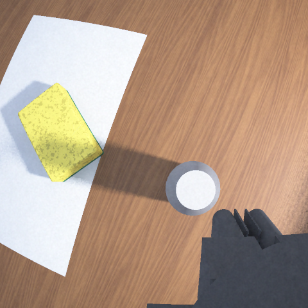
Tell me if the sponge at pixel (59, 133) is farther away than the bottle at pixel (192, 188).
Yes.

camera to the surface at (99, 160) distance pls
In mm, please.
About 354 mm.

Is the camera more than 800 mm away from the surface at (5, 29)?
No.

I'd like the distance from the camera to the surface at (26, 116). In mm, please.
About 334 mm.

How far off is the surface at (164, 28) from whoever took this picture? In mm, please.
About 365 mm.

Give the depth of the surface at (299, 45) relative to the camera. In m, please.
About 0.343 m.

